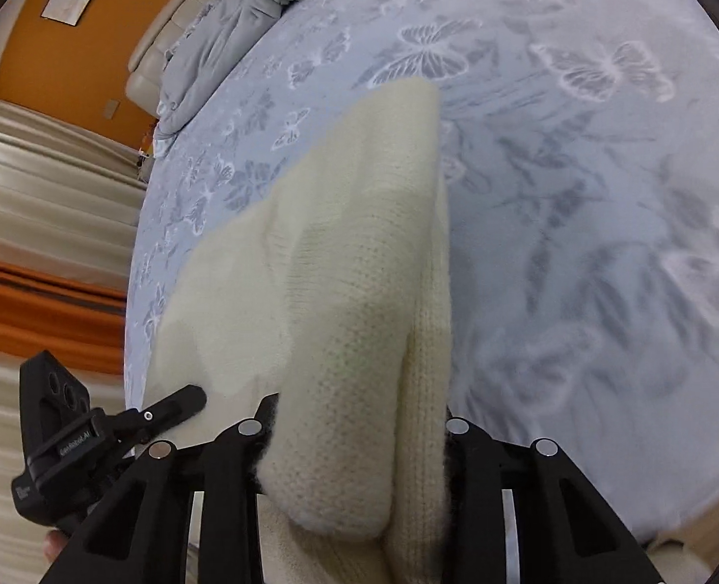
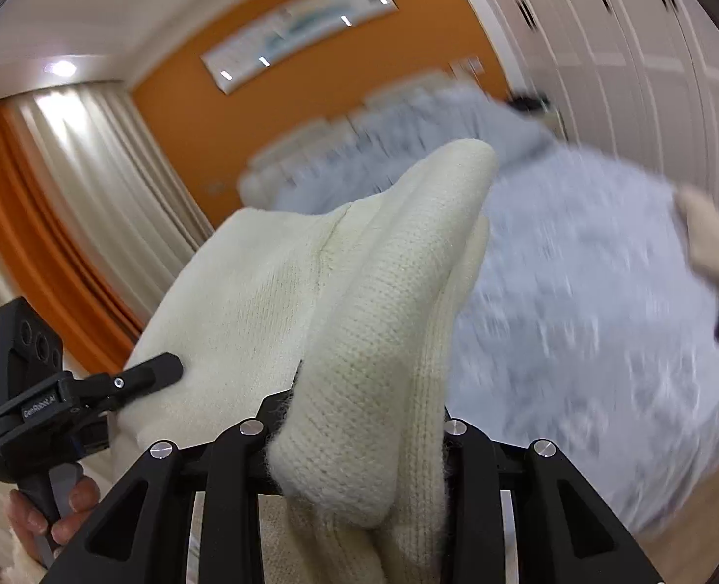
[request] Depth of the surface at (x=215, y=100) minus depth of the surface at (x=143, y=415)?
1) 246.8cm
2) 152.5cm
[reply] 2
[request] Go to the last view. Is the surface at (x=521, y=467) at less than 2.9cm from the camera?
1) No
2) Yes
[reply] 1
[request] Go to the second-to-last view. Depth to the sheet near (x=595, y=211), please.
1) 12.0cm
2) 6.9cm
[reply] 1
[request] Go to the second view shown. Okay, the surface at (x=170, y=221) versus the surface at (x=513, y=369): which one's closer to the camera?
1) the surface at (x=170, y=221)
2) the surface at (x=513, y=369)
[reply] 2
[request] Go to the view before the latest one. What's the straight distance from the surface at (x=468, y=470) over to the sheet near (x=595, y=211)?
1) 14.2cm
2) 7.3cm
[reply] 1
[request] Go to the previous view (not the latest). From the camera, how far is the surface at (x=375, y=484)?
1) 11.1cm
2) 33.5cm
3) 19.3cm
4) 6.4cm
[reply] 4
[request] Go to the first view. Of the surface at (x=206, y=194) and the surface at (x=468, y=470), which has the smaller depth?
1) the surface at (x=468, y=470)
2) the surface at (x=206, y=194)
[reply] 1
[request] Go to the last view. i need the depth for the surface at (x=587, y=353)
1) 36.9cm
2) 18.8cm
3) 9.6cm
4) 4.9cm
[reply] 1
